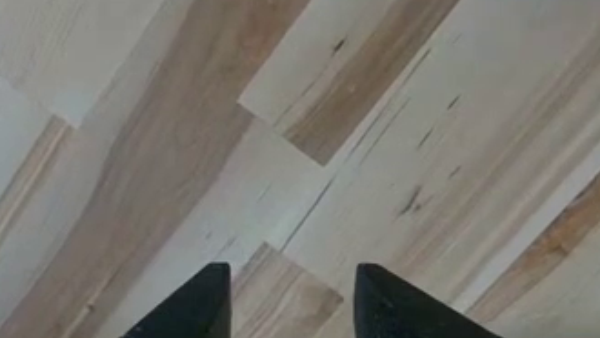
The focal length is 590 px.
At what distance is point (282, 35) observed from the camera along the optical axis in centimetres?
22.6

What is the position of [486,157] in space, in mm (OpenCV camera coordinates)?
(73, -4, 241)

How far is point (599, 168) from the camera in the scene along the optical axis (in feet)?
0.803

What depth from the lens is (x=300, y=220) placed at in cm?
24.5

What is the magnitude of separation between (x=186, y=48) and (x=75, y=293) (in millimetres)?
117

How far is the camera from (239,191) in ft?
0.788

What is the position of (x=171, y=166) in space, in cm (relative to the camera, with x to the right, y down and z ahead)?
(-5.2, -0.1, 23.6)

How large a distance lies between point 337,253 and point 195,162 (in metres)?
0.070

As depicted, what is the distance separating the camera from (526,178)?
0.245 metres

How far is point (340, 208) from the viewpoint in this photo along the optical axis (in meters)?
0.244

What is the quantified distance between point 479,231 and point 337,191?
6.1cm

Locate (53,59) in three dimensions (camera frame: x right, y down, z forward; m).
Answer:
(-0.096, -0.043, 0.223)

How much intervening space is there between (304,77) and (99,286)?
125mm

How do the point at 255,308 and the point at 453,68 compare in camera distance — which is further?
the point at 255,308

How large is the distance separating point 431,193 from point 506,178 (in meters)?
0.030

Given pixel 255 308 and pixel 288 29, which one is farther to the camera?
pixel 255 308

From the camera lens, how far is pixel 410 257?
0.251m

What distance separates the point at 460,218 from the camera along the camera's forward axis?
248 mm

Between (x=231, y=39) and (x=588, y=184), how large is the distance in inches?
6.03

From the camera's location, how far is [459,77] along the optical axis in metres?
0.233

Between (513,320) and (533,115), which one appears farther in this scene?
(513,320)
